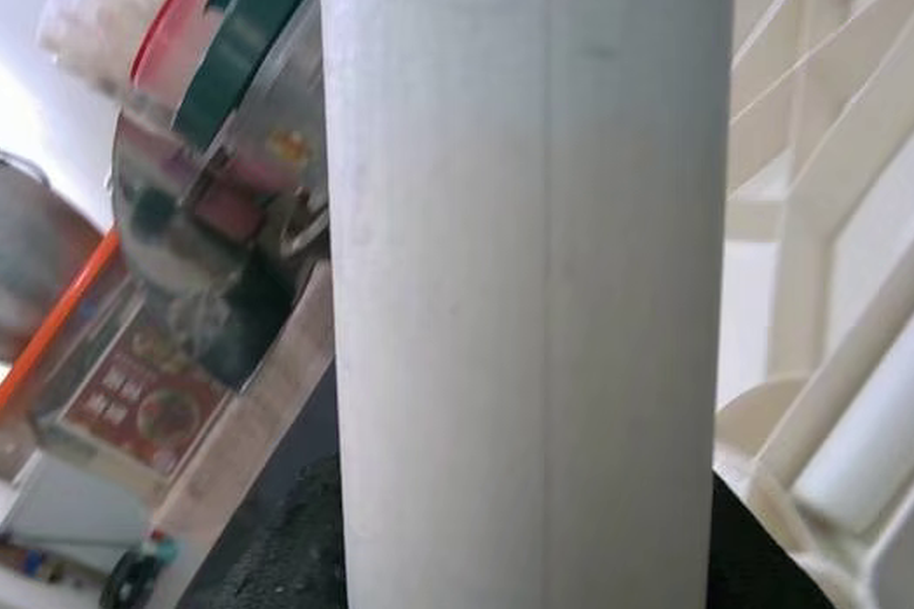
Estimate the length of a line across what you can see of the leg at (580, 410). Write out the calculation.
Real size ≈ 3.2 cm
Edge pixels: (339, 410), (712, 410)
Size in pixels = 712 - 339 = 373 px
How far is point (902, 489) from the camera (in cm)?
20.2
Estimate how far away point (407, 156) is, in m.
0.06
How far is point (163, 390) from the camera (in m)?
1.04
